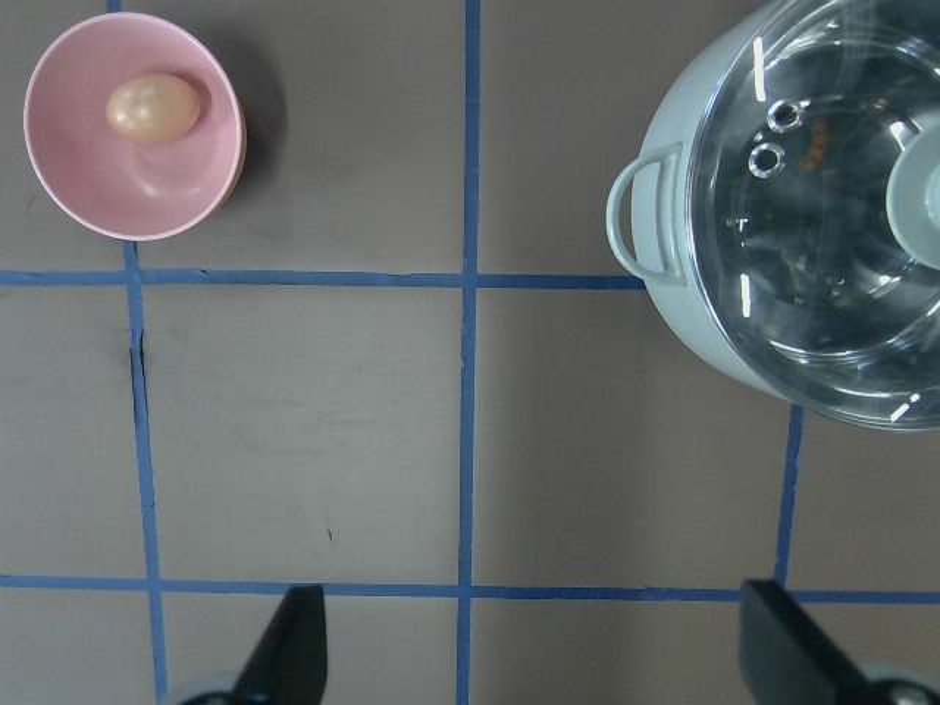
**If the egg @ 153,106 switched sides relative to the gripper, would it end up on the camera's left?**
no

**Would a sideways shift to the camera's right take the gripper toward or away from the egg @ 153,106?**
away from

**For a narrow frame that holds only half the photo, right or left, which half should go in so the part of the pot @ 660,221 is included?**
right

